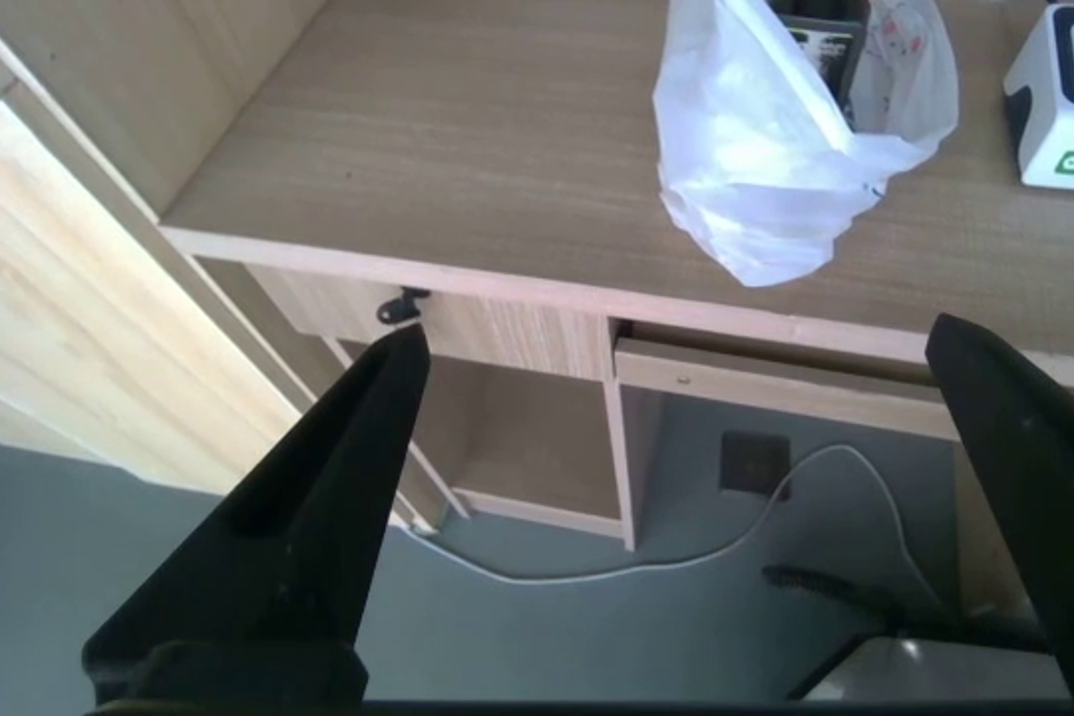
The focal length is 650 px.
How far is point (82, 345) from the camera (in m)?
0.630
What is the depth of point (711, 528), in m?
1.066
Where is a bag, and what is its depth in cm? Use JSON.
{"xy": [770, 176], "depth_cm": 33.7}
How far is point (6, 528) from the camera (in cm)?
117.3
